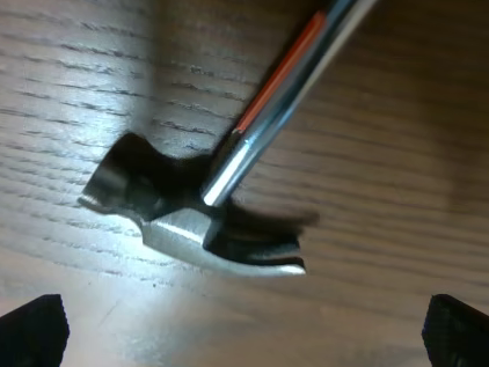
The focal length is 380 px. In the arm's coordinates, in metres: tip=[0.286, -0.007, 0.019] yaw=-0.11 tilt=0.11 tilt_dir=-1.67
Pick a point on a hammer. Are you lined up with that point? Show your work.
Hammer: at (177, 214)
Where the gripper would land: (242, 259)
Gap right in the picture ≈ -0.018 m
Gap up in the picture ≈ 0.018 m
Picture right, in the arm's axes = (cos(yaw), sin(yaw)) = (cos(-0.11), sin(-0.11)) = (0.994, -0.110)
Picture up, in the arm's axes = (-sin(yaw), cos(yaw)) = (0.110, 0.994)
Move = gap right · picture right + gap up · picture up = -0.018 · (0.994, -0.110) + 0.018 · (0.110, 0.994) = (-0.016, 0.020) m
Goal = tip + move = (0.286, -0.007) + (-0.016, 0.020) = (0.270, 0.013) m
Distance to move = √((-0.016)² + 0.020²) = 0.026 m
Lined up (within 0.02 m)? 0.026 ≥ 0.02, so no
